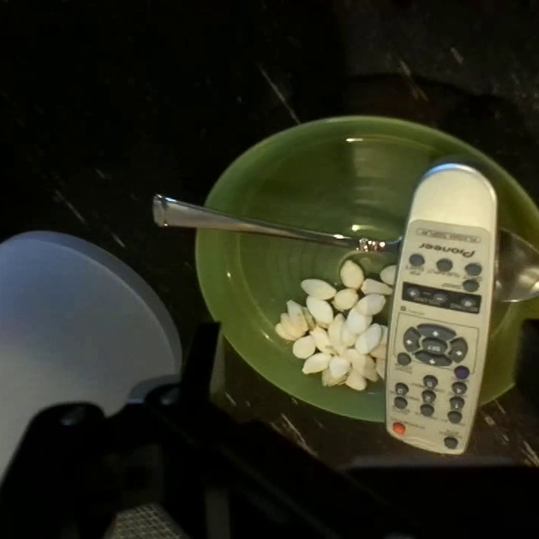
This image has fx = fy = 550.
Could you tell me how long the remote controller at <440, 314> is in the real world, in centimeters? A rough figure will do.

13

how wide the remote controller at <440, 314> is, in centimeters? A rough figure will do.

4

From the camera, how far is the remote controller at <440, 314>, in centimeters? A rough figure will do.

22

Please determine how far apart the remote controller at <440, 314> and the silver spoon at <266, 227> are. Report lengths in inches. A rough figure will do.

4

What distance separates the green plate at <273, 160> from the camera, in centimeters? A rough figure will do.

28

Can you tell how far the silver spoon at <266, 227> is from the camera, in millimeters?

278

